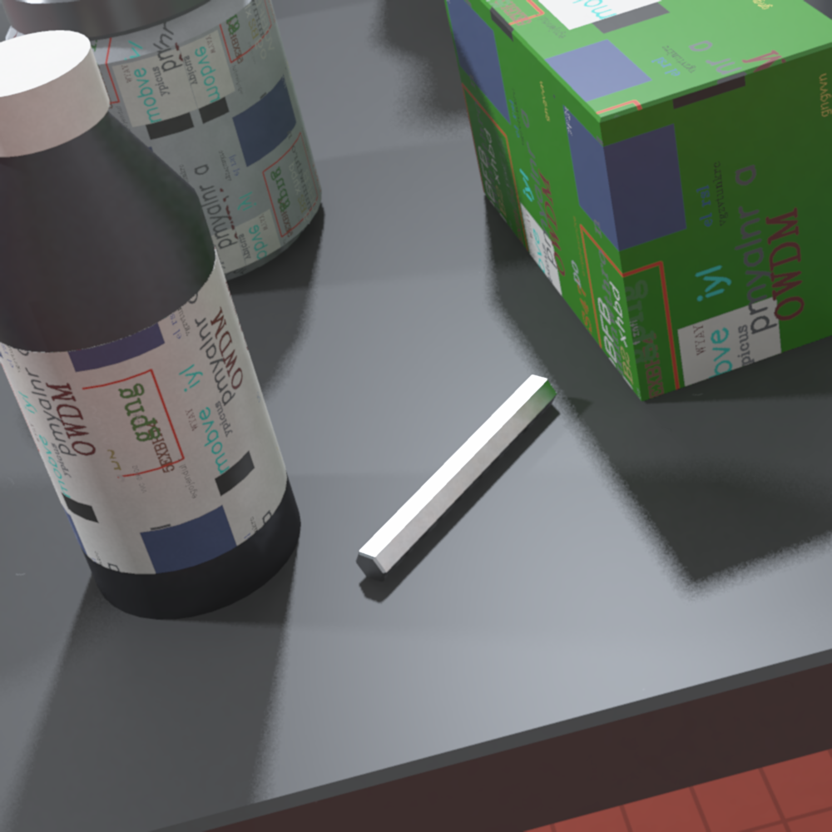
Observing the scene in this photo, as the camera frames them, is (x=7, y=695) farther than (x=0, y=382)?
No

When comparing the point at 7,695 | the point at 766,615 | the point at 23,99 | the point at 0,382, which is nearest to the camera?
the point at 23,99

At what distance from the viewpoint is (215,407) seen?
1.196 feet

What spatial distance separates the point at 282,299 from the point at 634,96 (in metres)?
0.154

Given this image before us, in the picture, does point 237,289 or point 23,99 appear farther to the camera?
point 237,289

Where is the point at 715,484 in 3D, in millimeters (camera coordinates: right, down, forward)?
(71, 16, 389)

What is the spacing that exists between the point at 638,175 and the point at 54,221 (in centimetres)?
13.6

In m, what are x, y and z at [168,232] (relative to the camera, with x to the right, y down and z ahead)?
(-0.052, -0.038, 0.343)

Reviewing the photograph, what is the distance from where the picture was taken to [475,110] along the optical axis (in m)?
0.494

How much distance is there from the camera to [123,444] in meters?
0.358

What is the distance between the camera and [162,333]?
1.140 feet

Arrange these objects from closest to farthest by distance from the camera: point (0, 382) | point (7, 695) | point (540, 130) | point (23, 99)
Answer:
point (23, 99)
point (7, 695)
point (540, 130)
point (0, 382)

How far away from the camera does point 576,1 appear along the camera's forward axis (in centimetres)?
42.7

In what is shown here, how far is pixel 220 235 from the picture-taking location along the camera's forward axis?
1.631 ft

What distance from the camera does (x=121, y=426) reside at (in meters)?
0.355

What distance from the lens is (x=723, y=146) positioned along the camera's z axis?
38.5 centimetres

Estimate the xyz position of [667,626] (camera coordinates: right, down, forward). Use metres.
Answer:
(0.054, 0.046, 0.355)

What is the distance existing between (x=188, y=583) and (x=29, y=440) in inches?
4.06

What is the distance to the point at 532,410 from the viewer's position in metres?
0.417

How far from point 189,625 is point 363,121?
9.93 inches

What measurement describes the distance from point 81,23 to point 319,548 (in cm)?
16.9

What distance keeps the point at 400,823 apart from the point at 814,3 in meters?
0.347

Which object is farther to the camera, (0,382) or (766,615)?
(0,382)
